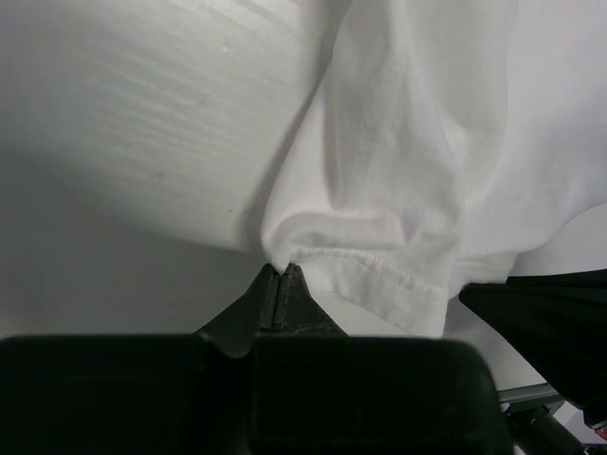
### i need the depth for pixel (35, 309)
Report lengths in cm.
11.8 centimetres

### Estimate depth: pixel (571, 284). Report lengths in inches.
7.6 inches

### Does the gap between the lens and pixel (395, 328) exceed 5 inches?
Yes

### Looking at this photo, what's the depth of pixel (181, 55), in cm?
10.0 centimetres

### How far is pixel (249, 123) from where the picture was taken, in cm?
11.9 centimetres

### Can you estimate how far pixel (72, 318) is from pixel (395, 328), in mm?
130 millimetres

